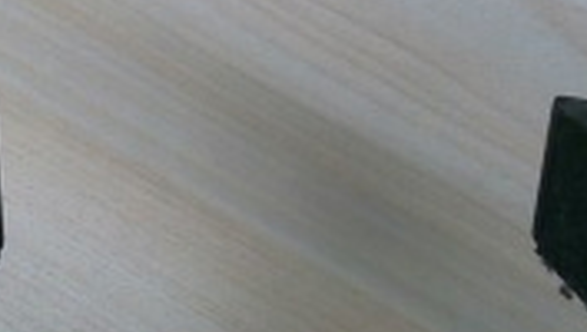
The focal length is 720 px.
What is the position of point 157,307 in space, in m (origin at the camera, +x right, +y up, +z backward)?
(-0.029, -0.029, -0.152)

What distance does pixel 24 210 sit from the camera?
15.3cm

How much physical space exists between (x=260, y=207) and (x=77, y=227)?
0.129 feet

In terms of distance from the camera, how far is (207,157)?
0.152 meters

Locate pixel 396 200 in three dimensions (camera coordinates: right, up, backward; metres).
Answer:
(0.020, -0.007, -0.151)

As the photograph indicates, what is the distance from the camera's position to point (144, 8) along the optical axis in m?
0.152

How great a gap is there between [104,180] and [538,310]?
9.1cm

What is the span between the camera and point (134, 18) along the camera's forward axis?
0.152m

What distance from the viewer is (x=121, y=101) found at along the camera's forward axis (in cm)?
15.2

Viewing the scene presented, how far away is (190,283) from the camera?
0.498ft

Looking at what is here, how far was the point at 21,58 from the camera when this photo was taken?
0.501ft

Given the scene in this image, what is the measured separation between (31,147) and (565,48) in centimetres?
11.3

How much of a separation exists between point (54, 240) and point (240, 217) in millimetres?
41

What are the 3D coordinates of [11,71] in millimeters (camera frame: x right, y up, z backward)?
(-63, 21, -153)

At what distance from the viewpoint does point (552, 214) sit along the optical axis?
0.101m

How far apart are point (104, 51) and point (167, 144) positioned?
25 millimetres

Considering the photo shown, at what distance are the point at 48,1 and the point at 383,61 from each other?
0.074m

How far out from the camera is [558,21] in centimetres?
15.0
